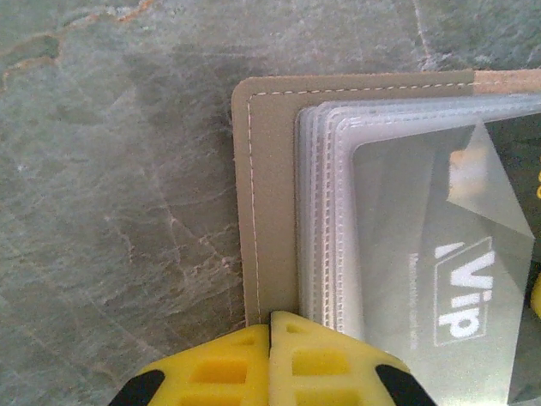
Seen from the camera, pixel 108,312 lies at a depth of 8.5 cm.
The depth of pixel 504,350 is 9.9 cm.
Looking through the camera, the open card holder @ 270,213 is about 8.1 cm away.
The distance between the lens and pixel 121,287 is 8.4 cm.
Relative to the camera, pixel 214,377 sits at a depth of 7.2 cm.
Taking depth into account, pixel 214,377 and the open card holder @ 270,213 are 3.8 cm apart.
